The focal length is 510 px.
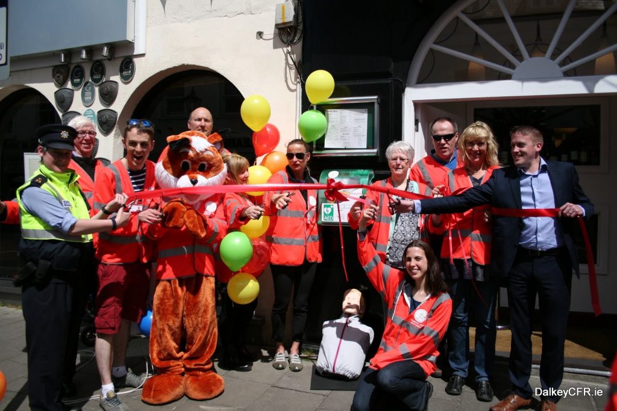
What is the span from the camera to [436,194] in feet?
13.0

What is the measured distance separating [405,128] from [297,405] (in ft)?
8.48

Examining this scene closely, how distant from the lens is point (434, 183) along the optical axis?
4.12 metres

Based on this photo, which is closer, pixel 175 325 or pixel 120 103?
pixel 175 325

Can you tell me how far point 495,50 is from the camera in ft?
18.4

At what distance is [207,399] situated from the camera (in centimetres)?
384

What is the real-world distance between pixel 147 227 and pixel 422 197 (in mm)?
2096

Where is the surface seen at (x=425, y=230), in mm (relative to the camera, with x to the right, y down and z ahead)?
(943, 204, 4094)

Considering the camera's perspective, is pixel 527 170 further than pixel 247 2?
No

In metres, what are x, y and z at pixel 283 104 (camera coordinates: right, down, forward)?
(-0.25, -1.02, 5.14)

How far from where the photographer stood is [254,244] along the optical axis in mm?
4297

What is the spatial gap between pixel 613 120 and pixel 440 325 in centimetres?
380

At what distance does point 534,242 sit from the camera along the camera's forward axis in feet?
11.5

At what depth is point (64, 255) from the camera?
11.3ft

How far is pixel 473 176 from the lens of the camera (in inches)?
156

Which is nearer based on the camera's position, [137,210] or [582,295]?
[137,210]

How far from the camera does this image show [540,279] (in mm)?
3471

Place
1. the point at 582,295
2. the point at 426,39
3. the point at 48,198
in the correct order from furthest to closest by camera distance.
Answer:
the point at 582,295
the point at 426,39
the point at 48,198

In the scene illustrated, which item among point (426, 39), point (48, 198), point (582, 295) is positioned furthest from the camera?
point (582, 295)

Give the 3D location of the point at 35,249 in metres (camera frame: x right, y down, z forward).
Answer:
(-1.82, 0.29, 3.40)

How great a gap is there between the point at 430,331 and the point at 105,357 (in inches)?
94.0

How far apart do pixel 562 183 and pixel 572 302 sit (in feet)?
9.40

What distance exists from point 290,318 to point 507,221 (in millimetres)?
2397
